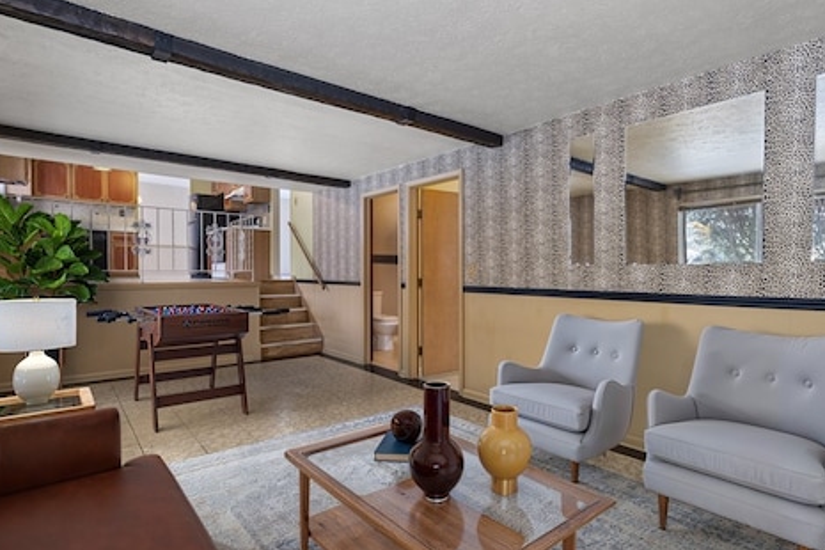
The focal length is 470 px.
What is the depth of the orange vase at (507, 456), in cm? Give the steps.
Opposite edges: (496, 405), (506, 497)
True size ≈ 33.2 cm
Size in pixels = sqrt((506 - 496)^2 + (497 - 405)^2) = 93 px
Distance from the camera = focal length * true size / size in pixels = 470 * 33.2 / 93 = 167.8 cm
